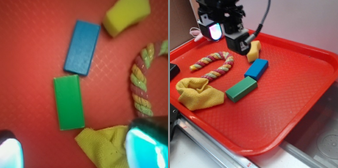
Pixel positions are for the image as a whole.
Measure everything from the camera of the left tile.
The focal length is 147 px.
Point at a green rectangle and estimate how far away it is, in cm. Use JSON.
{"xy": [69, 102], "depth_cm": 16.0}
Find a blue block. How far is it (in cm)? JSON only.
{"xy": [82, 47], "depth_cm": 16.1}
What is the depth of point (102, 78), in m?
0.177
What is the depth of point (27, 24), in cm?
17.0
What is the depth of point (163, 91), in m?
0.182
